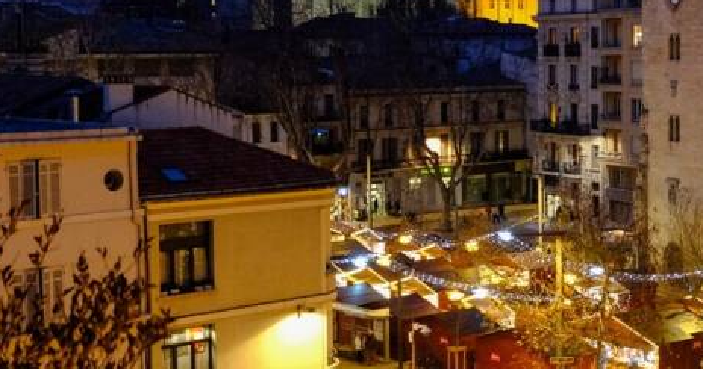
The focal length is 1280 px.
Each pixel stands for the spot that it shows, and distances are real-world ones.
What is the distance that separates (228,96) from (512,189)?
18.6m

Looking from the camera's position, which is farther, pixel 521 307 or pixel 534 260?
pixel 534 260

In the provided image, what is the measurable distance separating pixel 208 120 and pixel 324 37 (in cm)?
4601

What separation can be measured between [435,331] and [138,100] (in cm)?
1139

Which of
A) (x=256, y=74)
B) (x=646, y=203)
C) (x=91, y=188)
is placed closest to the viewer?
(x=91, y=188)

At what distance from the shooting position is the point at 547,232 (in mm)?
41416

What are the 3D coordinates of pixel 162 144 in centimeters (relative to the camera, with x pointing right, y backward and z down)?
(-385, -2691, -83)

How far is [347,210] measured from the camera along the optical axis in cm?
6462

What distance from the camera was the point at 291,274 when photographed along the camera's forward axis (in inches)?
1050

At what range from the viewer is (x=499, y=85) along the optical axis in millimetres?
71580

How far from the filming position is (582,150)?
2659 inches

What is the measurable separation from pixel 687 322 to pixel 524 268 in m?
6.38

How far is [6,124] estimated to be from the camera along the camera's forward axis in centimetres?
2627

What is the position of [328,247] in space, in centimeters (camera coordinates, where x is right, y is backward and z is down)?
(-49, -2755, 134)

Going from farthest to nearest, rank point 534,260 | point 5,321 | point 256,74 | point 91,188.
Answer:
point 256,74
point 534,260
point 91,188
point 5,321

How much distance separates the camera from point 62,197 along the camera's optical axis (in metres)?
23.9

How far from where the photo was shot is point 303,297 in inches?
1056

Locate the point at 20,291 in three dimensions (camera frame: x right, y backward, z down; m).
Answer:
(-2.37, -9.54, 0.77)

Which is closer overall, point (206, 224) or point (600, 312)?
point (206, 224)

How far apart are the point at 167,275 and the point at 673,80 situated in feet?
105

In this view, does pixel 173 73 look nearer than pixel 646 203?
No

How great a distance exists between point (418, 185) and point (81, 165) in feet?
152

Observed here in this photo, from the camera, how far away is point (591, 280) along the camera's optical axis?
3776 centimetres
